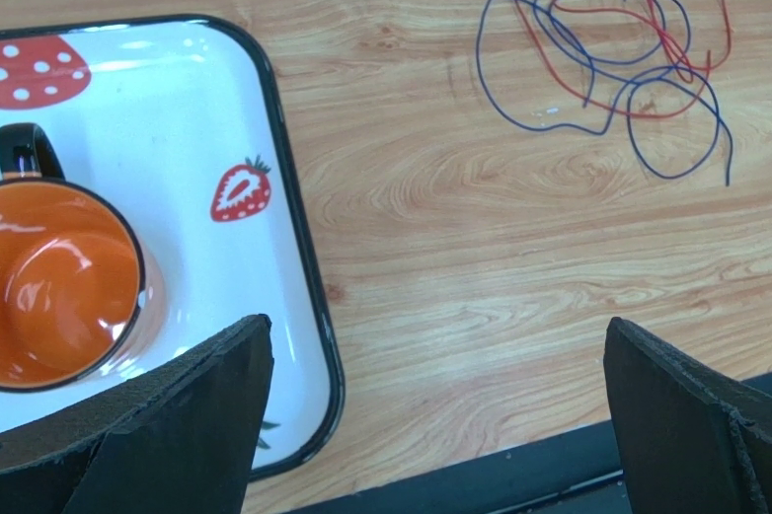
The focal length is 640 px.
The strawberry-print tray at (149,96) is to the right of the end effector, true? Return a boolean. -> false
the depth at the orange mug at (35,285)? In m, please. Use a full sentence. -> In this image, the depth of the orange mug at (35,285) is roughly 0.329 m.
Looking down the gripper's axis, how far ahead of the tips is the printed strawberry at (22,73)? In m, please. Use a full sentence. -> In the pointing direction, the distance still to close between the jaws and the printed strawberry at (22,73) is 0.219 m.
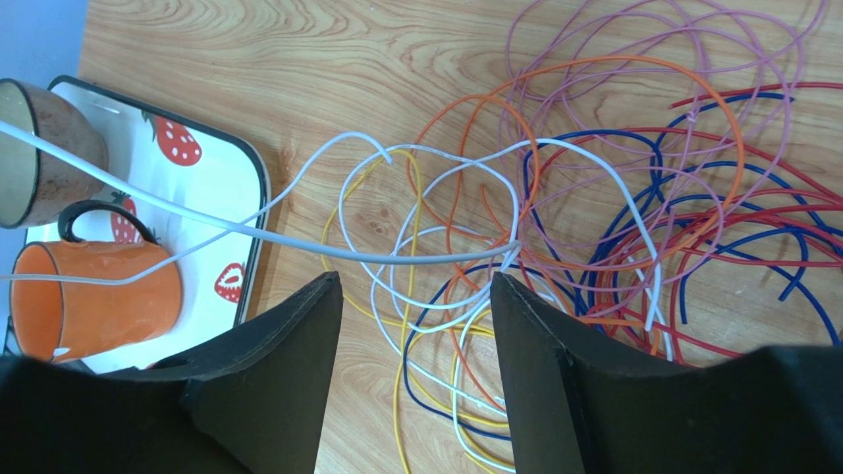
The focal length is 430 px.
The brown mug at (45,185) is to the right of the end effector, true? Return a boolean. -> false
the depth at the orange mug at (77,320)? In m, please. Use a full sentence. -> In this image, the depth of the orange mug at (77,320) is roughly 0.285 m.
Looking down the gripper's axis, how far ahead of the tips is the strawberry-print tray at (182,160)? In m, please. Use a full sentence. -> In the pointing direction, the distance still to close between the jaws and the strawberry-print tray at (182,160) is 0.189 m.
